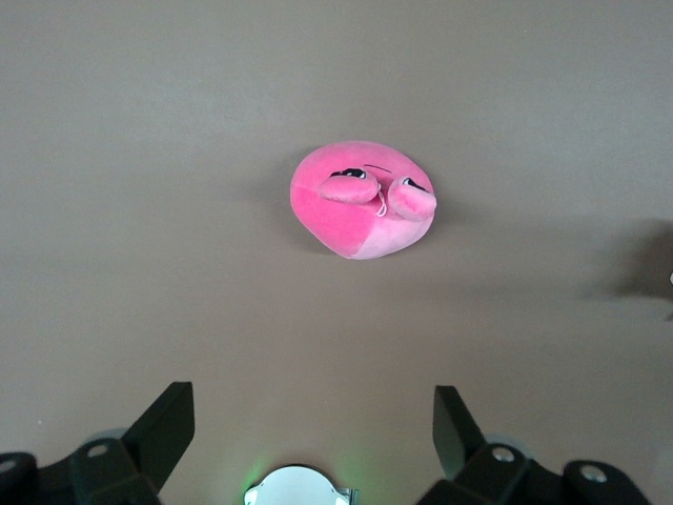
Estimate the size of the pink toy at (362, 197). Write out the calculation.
Real size ≈ 16.2 cm
Edges: (315, 150), (409, 244)
Size in pixels = sqrt((409 - 315)^2 + (244 - 150)^2) = 133 px
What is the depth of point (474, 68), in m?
0.54
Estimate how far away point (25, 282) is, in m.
0.64
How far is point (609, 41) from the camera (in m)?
0.53
